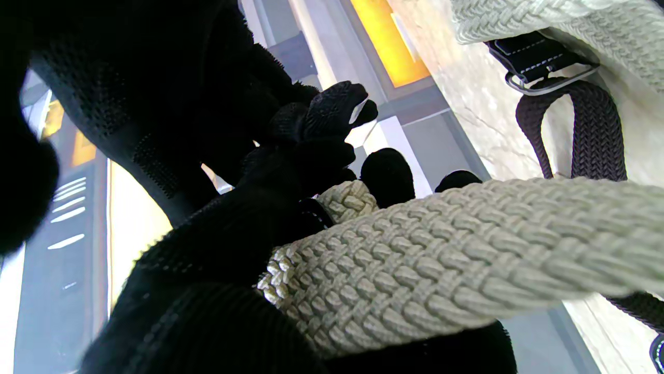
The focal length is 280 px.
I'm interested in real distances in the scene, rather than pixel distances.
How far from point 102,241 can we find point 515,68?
64.0cm

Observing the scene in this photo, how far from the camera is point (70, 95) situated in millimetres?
94

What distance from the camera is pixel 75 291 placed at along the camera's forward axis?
1.589 ft

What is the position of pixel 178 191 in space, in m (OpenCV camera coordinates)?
(-0.057, -0.002, 0.111)

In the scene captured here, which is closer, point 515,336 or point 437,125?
point 515,336

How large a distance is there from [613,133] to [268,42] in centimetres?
57.1

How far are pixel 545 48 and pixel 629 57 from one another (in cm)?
5.3

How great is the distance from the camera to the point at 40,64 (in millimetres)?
86

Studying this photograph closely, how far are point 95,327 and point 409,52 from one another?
2.324 feet

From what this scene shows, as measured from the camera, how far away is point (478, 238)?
0.199ft

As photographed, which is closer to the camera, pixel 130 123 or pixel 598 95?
pixel 130 123

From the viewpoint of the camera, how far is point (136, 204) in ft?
1.706

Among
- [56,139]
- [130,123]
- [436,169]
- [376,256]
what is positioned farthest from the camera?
[56,139]

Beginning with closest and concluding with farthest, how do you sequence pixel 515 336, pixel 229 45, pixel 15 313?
pixel 229 45 → pixel 515 336 → pixel 15 313

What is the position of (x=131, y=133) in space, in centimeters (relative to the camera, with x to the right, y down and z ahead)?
(-7.1, -2.3, 10.4)

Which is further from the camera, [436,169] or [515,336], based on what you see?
[436,169]

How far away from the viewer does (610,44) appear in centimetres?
16.1

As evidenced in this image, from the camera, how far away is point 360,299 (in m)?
0.068

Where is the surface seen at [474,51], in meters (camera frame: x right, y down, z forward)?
(0.169, -0.163, 0.317)

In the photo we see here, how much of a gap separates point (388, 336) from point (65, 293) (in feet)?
2.119

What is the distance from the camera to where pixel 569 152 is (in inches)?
9.24

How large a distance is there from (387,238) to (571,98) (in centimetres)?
21.9

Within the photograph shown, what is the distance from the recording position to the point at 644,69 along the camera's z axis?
0.491ft
